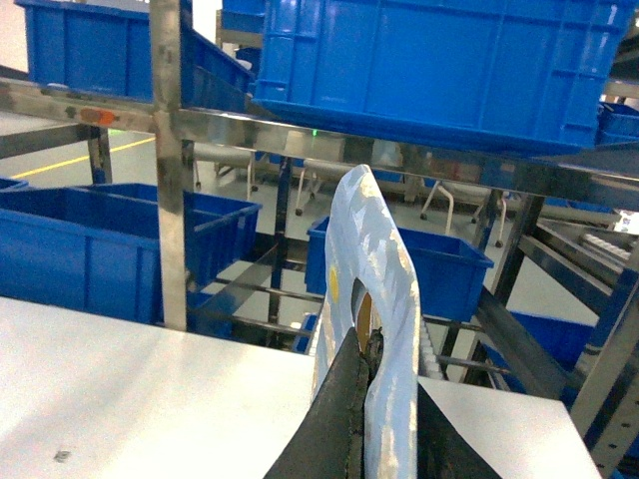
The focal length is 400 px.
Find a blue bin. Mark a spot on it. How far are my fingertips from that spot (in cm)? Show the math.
Where the fingertips would meet: at (363, 339), depth ≈ 10.1 cm
Blue bin: at (497, 75), depth ≈ 45.4 cm
Forward = object depth - fingertip depth = 45.4 - 10.1 = 35.3 cm
Right of the fingertips ≈ 18.4 cm
Down from the fingertips ≈ -22.1 cm
Distance = sqrt(forward^2 + right^2 + down^2) = sqrt(35.3^2 + 18.4^2 + (-22.1)^2) = 45.5 cm
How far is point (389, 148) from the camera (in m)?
0.478
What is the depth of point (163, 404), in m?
0.517
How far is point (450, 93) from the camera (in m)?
0.462
